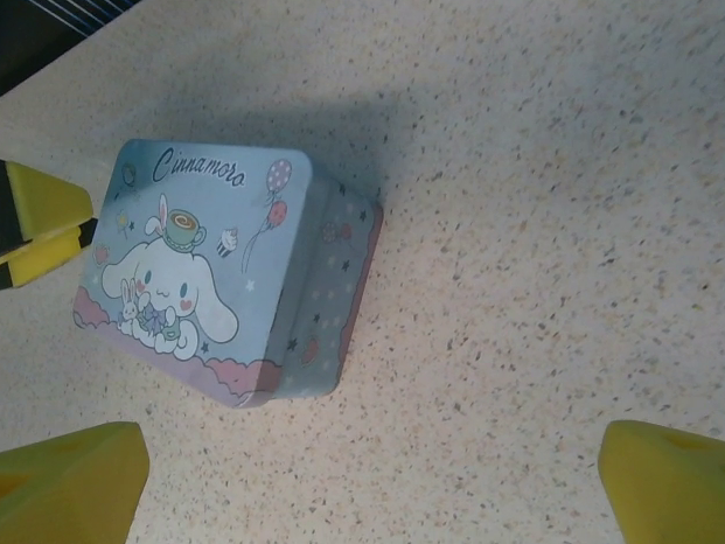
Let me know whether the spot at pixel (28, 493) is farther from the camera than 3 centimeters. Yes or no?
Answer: yes
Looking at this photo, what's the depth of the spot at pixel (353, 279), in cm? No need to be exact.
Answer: approximately 27 centimeters
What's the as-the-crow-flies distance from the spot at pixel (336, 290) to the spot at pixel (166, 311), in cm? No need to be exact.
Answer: approximately 9 centimeters
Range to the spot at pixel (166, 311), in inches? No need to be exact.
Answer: approximately 10 inches
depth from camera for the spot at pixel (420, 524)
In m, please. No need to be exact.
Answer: approximately 0.23 meters
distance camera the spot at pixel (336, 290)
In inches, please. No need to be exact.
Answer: approximately 10 inches
